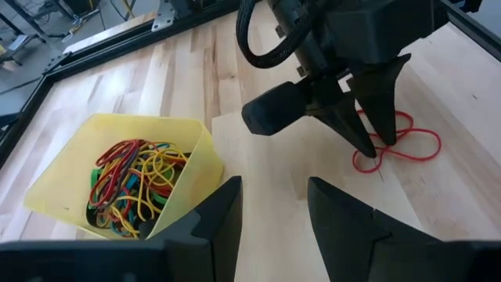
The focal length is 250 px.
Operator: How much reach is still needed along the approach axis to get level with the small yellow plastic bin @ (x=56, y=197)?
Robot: About 156 millimetres.
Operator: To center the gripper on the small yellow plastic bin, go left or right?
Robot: Left.
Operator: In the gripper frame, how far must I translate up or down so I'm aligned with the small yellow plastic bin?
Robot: Down: 103 millimetres.
